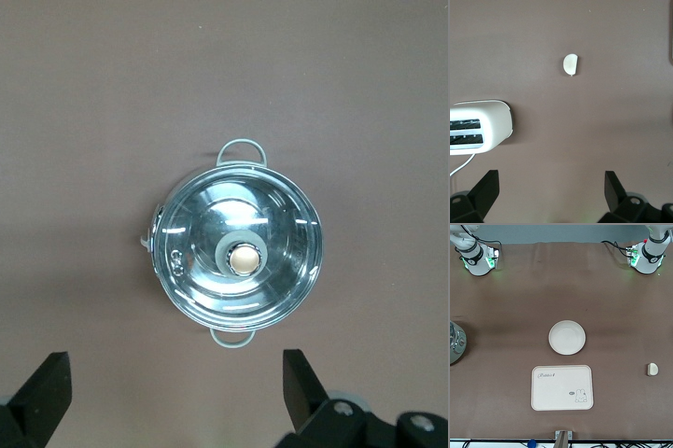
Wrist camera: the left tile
Prompt: Need depth of the pot near column 239, row 257 from the camera.
Response: About 0.493 m

Prompt: Need the farther of the point at column 94, row 35 and the point at column 395, row 374 from the camera.
Response: The point at column 395, row 374

Prompt: depth from camera for the point at column 92, row 425
Response: About 0.677 m

Prompt: What depth would a depth sensor at the camera report for the point at column 131, row 229?
Response: About 0.641 m

Prompt: I want to know how far the point at column 400, row 62 is from the camera.
Response: About 0.642 m

Prompt: Given 0.49 m, is the point at column 363, row 340 nearer the camera than that? Write 1 for yes and 0 for no.
Response: 0

